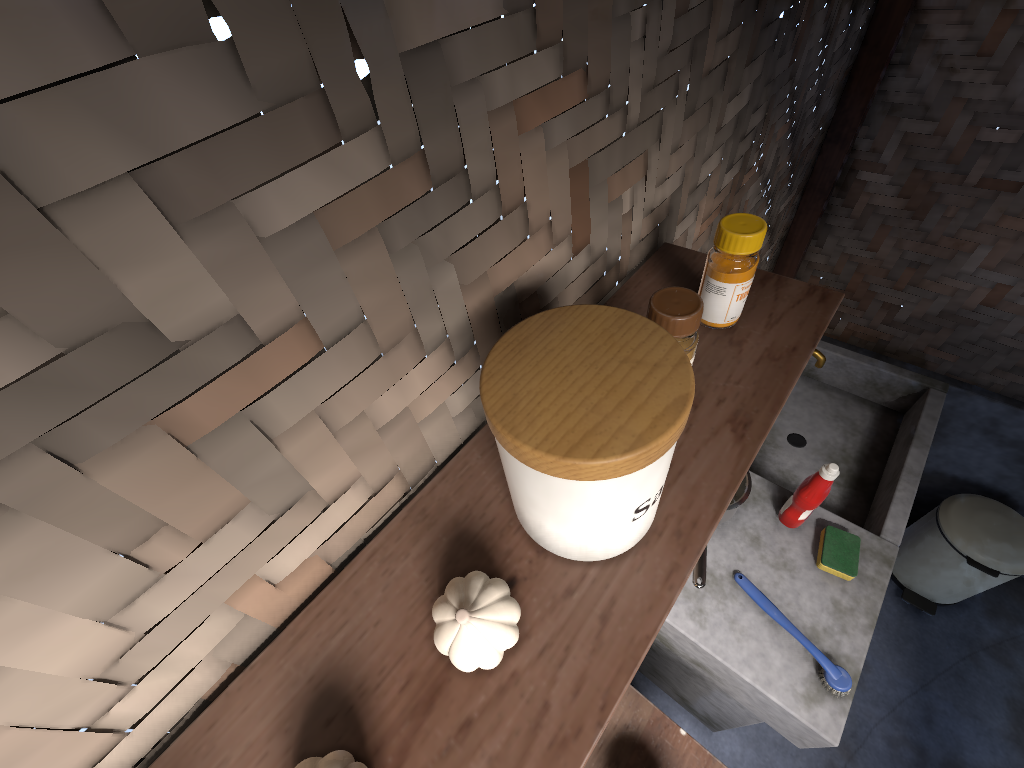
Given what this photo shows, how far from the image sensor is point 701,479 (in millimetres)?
336

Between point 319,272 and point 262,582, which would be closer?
point 319,272

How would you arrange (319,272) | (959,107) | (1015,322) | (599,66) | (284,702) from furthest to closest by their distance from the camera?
1. (1015,322)
2. (959,107)
3. (599,66)
4. (284,702)
5. (319,272)

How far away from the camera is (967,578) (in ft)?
4.423

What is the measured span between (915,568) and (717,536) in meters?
1.045

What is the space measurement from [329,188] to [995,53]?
1.380m

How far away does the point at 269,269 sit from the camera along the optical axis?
0.664ft

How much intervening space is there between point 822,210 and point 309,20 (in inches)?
56.10

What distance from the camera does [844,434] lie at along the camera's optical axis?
1.279 metres

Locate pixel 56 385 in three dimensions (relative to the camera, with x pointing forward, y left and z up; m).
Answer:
(0.161, 0.168, -0.001)

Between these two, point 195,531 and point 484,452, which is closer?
point 195,531

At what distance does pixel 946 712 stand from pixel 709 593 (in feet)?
3.757

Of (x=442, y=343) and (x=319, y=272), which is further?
(x=442, y=343)

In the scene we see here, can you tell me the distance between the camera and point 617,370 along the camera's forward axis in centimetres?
23.4

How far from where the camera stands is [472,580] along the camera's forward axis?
0.276 metres

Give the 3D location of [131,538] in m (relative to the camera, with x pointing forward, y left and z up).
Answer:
(0.205, 0.179, -0.073)

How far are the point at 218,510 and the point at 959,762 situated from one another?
2067mm

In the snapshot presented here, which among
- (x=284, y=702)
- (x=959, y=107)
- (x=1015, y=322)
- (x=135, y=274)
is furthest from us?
(x=1015, y=322)

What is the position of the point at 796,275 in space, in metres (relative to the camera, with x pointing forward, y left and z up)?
(1.412, -0.920, 0.351)

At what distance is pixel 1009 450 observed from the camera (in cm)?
130.4

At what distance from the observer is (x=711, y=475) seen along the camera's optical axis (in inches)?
13.26

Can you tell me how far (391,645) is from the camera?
288mm

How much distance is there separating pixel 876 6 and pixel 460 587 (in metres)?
1.348
